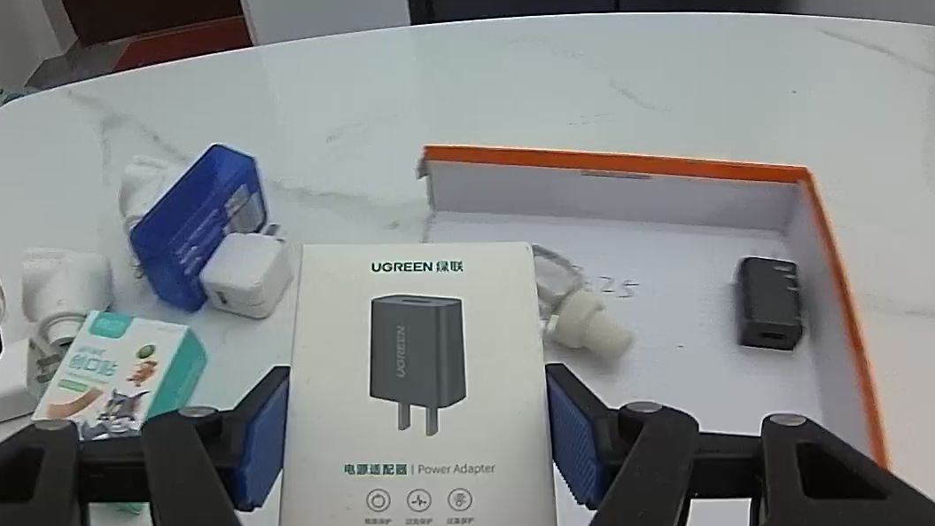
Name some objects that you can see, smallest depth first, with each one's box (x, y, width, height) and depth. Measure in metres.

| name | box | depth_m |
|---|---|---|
| black power adapter | [370, 294, 95, 142] | 0.131 |
| black power adapter | [735, 256, 68, 93] | 0.299 |
| teal and white box | [33, 311, 174, 129] | 0.309 |
| white power adapter | [199, 233, 93, 85] | 0.356 |
| blue box | [129, 145, 139, 167] | 0.370 |

